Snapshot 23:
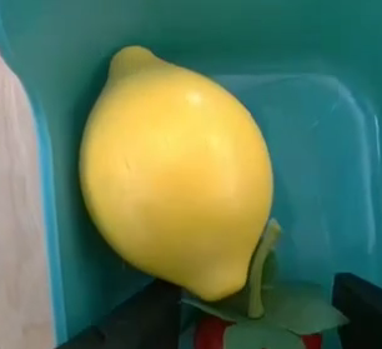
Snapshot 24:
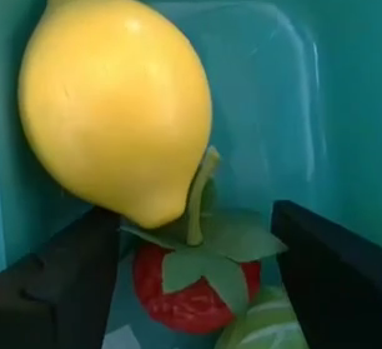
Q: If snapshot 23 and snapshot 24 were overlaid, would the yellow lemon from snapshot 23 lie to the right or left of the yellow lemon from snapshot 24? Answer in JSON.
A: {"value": "right"}
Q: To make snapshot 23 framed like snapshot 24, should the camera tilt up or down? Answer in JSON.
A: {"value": "down"}
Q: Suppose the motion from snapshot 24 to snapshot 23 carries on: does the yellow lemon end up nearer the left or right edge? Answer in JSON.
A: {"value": "right"}
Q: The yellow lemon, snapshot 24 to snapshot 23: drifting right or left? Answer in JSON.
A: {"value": "right"}
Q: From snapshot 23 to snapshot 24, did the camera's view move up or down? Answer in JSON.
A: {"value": "down"}
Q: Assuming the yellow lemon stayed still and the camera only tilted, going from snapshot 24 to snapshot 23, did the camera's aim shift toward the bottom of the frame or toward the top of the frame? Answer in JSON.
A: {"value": "toward the top of the frame"}
